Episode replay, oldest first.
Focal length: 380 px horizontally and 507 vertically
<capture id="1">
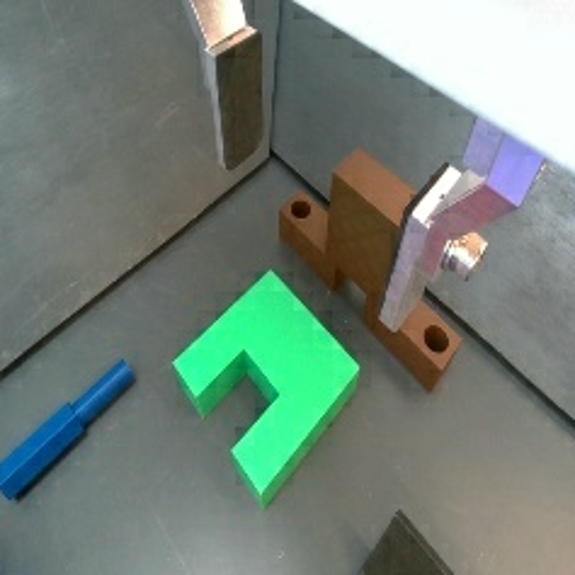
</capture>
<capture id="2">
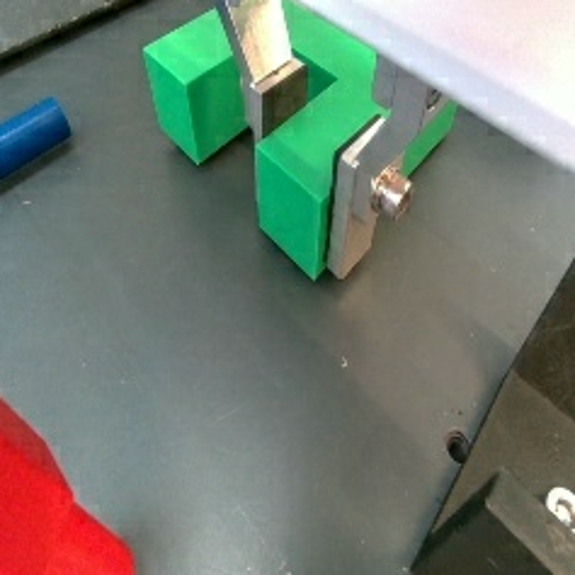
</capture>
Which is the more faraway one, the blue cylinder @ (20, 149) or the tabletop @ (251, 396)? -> the blue cylinder
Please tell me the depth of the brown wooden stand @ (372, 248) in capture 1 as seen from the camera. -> around 0.28 m
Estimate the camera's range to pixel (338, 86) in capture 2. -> around 0.16 m
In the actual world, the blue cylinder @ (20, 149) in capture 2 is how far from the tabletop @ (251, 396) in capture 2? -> around 0.14 m
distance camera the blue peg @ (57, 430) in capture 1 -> around 0.27 m
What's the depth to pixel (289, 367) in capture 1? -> around 0.28 m
